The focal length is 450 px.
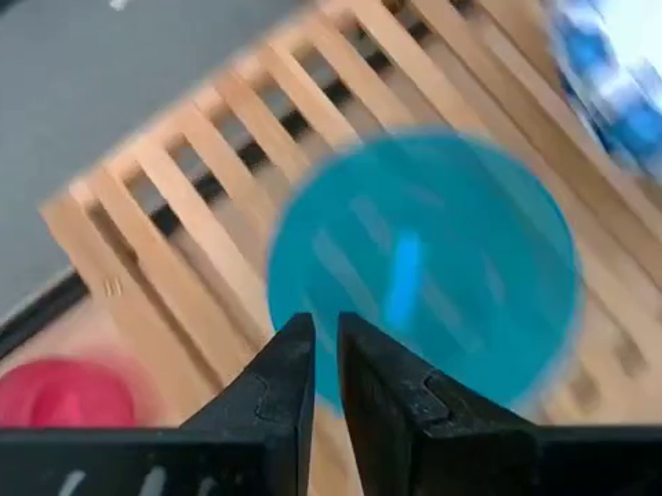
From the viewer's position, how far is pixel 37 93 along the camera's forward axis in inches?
46.20

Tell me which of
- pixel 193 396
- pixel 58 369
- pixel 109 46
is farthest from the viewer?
pixel 109 46

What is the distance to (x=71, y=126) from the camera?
45.89 inches

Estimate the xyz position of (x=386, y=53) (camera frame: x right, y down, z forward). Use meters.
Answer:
(0.028, -0.100, 0.233)

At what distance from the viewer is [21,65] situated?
1.182 m

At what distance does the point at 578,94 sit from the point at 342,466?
0.191 meters

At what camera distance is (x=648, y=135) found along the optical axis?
0.568 ft

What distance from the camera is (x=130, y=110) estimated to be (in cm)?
117.7

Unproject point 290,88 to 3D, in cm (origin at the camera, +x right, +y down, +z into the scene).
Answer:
(-2.1, -8.2, 23.0)

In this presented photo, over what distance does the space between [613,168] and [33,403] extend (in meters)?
0.451

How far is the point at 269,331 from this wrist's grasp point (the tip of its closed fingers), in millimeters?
112

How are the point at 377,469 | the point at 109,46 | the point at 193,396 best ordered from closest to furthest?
1. the point at 377,469
2. the point at 193,396
3. the point at 109,46

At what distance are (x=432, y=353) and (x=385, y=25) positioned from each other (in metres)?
0.168

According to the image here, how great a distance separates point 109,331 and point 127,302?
0.198m

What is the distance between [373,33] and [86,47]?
4.199 ft

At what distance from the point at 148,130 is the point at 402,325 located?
6.30 inches

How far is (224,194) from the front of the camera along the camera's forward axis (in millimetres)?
227

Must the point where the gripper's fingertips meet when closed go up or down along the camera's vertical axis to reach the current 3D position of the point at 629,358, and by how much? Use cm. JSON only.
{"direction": "down", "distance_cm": 3.2}

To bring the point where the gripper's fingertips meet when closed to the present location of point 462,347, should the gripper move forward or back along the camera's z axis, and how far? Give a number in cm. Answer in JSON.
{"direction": "forward", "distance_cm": 6.1}

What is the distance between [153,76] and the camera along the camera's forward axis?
1193mm

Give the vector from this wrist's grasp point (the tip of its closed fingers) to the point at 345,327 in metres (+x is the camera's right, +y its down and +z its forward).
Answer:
(0.002, -0.003, -0.014)

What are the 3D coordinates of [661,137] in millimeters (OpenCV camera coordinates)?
(120, -40, 172)

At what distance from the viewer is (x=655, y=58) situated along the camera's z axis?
230 mm

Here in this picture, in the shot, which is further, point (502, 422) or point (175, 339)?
point (175, 339)

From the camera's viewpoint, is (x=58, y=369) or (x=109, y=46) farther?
(x=109, y=46)

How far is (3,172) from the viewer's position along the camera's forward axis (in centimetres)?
114.1
